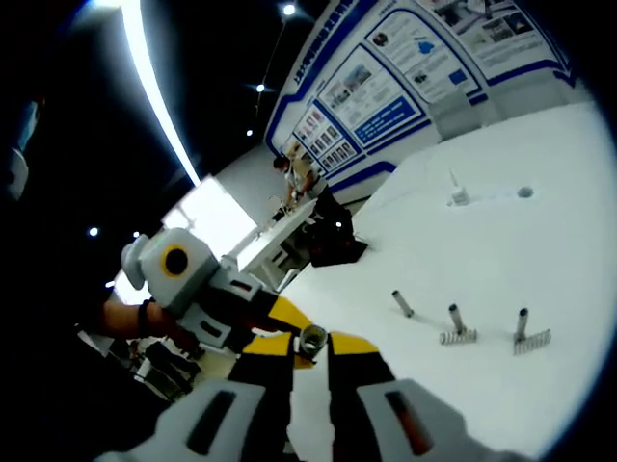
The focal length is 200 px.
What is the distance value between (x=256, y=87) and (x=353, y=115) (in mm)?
1964

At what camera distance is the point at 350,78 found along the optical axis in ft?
5.938

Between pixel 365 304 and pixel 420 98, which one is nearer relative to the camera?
pixel 365 304

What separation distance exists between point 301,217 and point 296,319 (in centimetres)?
201.0

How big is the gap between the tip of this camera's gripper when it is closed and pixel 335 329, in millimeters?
285

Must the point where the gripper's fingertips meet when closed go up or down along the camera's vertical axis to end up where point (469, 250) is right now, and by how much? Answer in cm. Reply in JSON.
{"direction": "up", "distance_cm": 4.1}

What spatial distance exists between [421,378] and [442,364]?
32mm

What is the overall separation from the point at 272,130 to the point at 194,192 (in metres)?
2.219

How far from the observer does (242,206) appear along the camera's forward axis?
14.143 feet

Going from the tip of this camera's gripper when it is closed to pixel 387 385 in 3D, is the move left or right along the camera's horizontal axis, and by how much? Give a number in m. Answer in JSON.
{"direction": "right", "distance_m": 0.021}

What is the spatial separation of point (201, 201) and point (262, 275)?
274.0cm

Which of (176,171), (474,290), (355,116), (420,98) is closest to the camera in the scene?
(474,290)

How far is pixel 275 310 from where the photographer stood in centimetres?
14.6

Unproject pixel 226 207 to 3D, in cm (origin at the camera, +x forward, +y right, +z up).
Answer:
(417.9, -189.6, 69.3)

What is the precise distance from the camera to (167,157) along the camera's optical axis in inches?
111.99

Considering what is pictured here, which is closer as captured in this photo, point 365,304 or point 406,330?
point 406,330

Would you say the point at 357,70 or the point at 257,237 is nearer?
the point at 357,70

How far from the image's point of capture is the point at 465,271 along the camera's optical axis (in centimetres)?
25.5

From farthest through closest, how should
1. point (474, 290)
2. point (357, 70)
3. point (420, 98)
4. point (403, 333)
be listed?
point (357, 70) → point (420, 98) → point (403, 333) → point (474, 290)

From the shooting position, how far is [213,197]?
4.088m

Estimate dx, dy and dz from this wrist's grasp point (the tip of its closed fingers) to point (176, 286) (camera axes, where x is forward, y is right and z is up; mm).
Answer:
(18, -120, 21)

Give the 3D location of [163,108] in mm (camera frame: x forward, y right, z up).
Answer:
(1185, -1359, 1198)

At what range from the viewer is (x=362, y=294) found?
0.416m

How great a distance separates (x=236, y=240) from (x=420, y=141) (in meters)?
3.898

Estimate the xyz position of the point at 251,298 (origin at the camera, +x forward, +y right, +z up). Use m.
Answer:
(0.158, -0.050, -0.050)

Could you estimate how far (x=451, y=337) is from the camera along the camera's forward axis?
195 millimetres

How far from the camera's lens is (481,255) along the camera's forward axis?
0.246 meters
